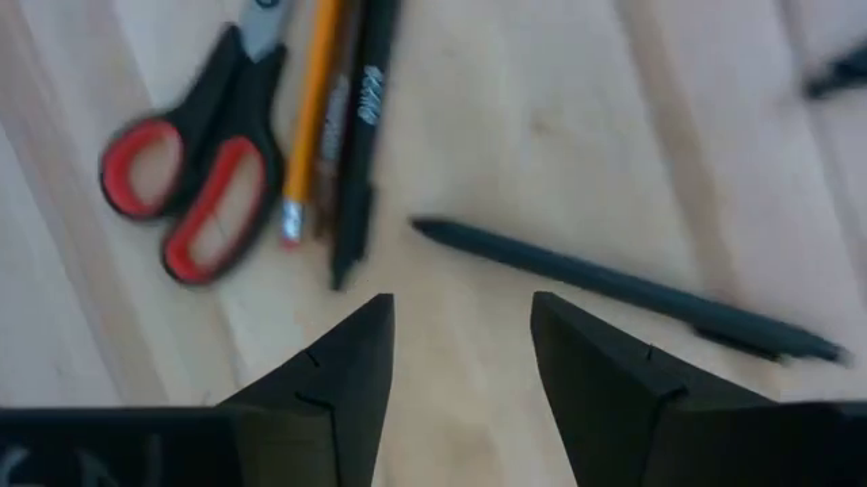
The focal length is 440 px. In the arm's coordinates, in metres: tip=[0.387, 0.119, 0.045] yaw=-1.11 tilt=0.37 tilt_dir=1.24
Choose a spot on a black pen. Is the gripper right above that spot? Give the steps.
Black pen: at (623, 291)
Where the gripper would land: (497, 280)
Offset right in the image ≈ 0.043 m
Offset up in the image ≈ -0.001 m
Image right, in the arm's axes = (cos(yaw), sin(yaw)) = (cos(-1.11), sin(-1.11)) = (0.445, -0.896)
Image up, in the arm's axes = (-sin(yaw), cos(yaw)) = (0.896, 0.445)
Move = offset right × image right + offset up × image up = 0.043 × (0.445, -0.896) + (-0.001) × (0.896, 0.445) = (0.018, -0.039) m
New position = tip + move = (0.387, 0.119) + (0.018, -0.039) = (0.405, 0.080) m
Length of the move = √(0.018² + (-0.039)²) = 0.043 m
Lined up (within 0.02 m)? 0.043 ≥ 0.02, so no
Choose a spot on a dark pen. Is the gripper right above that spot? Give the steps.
Dark pen: at (359, 149)
Where the gripper would land: (497, 280)
Offset right in the image ≈ -0.049 m
Offset up in the image ≈ 0.047 m
Image right, in the arm's axes = (cos(yaw), sin(yaw)) = (cos(-1.11), sin(-1.11)) = (0.445, -0.896)
Image up, in the arm's axes = (-sin(yaw), cos(yaw)) = (0.896, 0.445)
Move = offset right × image right + offset up × image up = -0.049 × (0.445, -0.896) + 0.047 × (0.896, 0.445) = (0.020, 0.065) m
New position = tip + move = (0.387, 0.119) + (0.020, 0.065) = (0.407, 0.184) m
Length of the move = √(0.020² + 0.065²) = 0.068 m
Lined up (within 0.02 m)? 0.068 ≥ 0.02, so no
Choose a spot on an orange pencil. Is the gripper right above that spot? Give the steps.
Orange pencil: at (319, 108)
Where the gripper would land: (497, 280)
Offset right in the image ≈ -0.066 m
Offset up in the image ≈ 0.063 m
Image right, in the arm's axes = (cos(yaw), sin(yaw)) = (cos(-1.11), sin(-1.11)) = (0.445, -0.896)
Image up, in the arm's axes = (-sin(yaw), cos(yaw)) = (0.896, 0.445)
Move = offset right × image right + offset up × image up = -0.066 × (0.445, -0.896) + 0.063 × (0.896, 0.445) = (0.027, 0.087) m
New position = tip + move = (0.387, 0.119) + (0.027, 0.087) = (0.414, 0.206) m
Length of the move = √(0.027² + 0.087²) = 0.091 m
Lined up (within 0.02 m)? 0.091 ≥ 0.02, so no
